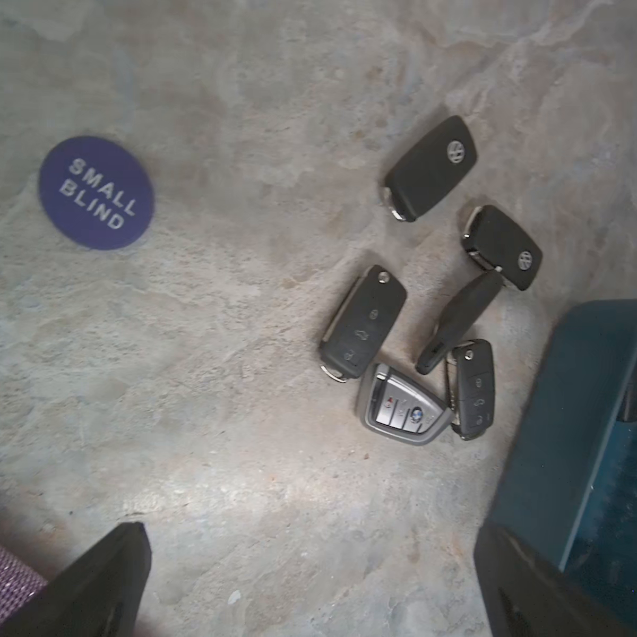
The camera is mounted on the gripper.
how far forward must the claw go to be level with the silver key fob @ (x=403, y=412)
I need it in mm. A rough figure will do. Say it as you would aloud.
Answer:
One hundred twenty-two millimetres.
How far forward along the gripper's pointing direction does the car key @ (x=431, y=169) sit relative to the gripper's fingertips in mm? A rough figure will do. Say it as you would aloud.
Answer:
One hundred sixty-seven millimetres.
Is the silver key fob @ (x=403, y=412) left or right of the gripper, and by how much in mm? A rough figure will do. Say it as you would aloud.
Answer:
Right by fifty-seven millimetres.
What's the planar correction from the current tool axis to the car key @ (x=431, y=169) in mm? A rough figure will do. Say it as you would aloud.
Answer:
Right by sixty-nine millimetres; up by seventy-three millimetres.
